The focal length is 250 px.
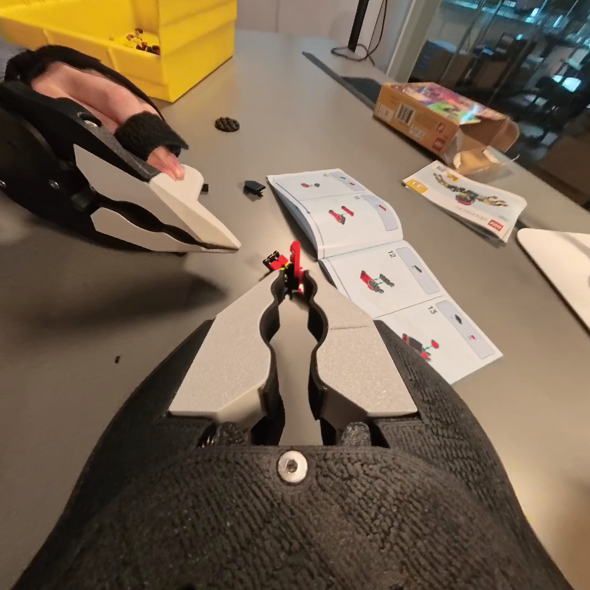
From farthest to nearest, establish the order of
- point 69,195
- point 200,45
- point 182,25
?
point 200,45 > point 182,25 > point 69,195

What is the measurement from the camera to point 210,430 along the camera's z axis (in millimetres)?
61

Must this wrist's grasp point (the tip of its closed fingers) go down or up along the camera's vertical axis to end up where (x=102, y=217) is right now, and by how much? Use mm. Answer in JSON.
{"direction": "up", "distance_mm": 39}

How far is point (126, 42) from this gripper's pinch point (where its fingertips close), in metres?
0.582

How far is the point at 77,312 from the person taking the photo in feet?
0.536

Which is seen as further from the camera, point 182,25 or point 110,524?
point 182,25

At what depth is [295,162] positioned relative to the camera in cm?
31.4

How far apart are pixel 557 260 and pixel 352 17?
358.2 centimetres

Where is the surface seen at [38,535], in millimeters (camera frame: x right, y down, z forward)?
(-111, 104, 107)

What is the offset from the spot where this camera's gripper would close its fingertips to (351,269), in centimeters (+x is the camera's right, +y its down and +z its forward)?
(5.1, -1.0, 7.0)

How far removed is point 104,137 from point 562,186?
3033 mm

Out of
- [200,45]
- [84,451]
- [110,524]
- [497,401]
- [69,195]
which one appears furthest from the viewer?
[200,45]

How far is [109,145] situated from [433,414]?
187 millimetres

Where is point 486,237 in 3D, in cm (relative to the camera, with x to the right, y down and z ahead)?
(22.6, -6.8, 29.3)

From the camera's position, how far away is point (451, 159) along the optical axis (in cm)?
35.4

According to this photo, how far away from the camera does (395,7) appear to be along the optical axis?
8.002 ft

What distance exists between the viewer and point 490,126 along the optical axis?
40.5cm

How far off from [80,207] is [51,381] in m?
0.109

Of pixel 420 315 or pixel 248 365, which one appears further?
pixel 420 315

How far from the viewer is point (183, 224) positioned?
0.517 feet

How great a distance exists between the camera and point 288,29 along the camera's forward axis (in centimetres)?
234.4

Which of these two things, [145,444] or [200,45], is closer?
[145,444]

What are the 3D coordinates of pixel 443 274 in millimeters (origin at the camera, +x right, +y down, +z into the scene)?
(147, -21, 245)

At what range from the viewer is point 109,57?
0.297 meters

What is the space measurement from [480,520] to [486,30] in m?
4.835

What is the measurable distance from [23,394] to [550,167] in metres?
3.136

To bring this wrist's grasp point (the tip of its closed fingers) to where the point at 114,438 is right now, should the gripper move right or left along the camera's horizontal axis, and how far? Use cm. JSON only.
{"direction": "left", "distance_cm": 4.2}
